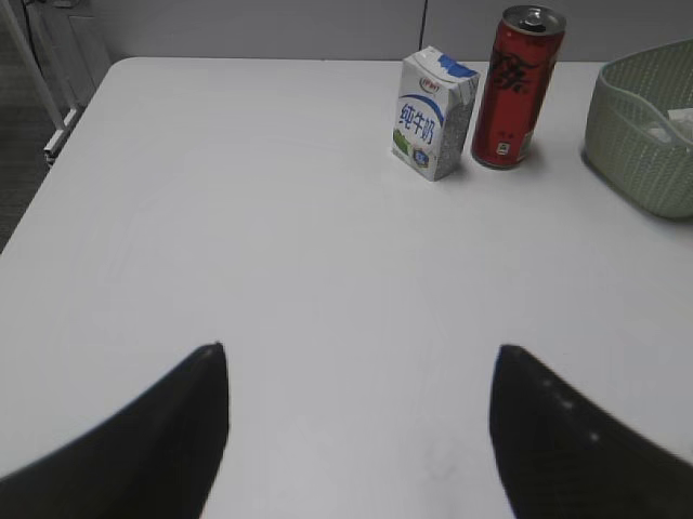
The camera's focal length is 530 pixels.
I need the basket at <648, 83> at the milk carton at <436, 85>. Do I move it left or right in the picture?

Left

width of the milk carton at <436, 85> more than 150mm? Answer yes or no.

No

